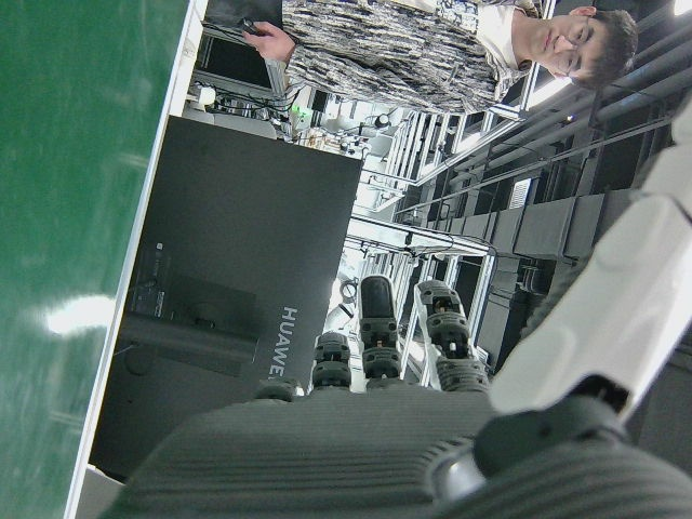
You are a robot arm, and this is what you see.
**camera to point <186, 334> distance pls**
0.629 m.

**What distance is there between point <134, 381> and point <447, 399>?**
0.718 m.

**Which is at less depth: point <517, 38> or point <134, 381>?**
Point <134, 381>.

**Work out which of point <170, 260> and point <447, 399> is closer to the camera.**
Point <447, 399>.

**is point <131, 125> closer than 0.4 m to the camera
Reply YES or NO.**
YES.

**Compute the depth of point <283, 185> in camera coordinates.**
0.689 m.

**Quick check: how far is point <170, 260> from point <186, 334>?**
0.130 m.

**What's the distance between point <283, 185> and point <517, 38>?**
0.933 m.

